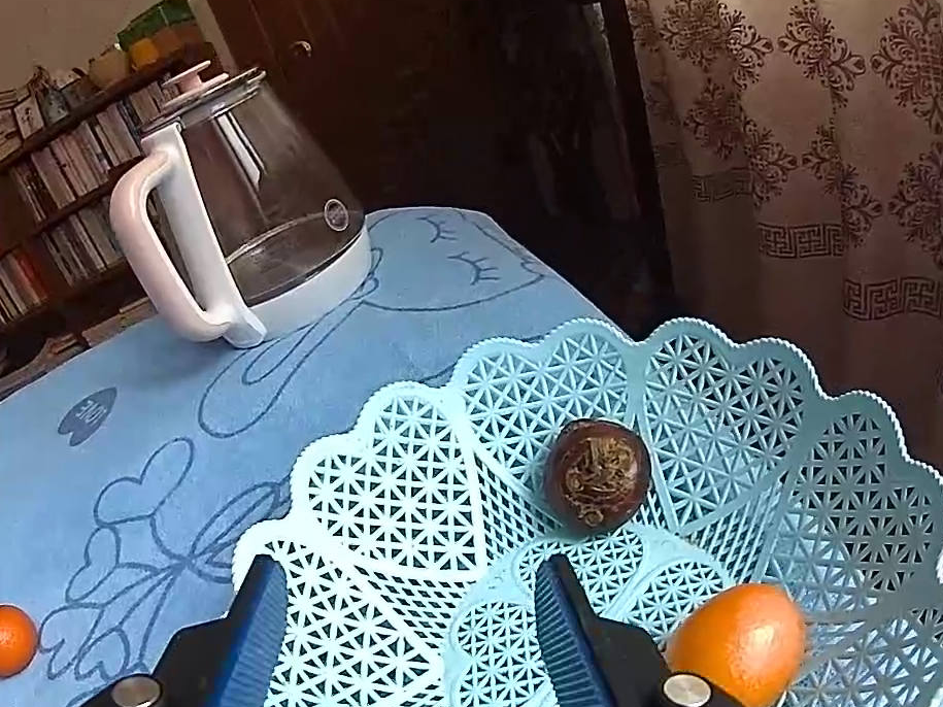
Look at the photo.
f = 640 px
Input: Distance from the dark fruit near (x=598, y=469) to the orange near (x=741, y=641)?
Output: About 3.4 inches.
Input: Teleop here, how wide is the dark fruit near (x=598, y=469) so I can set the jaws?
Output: About 1.5 inches.
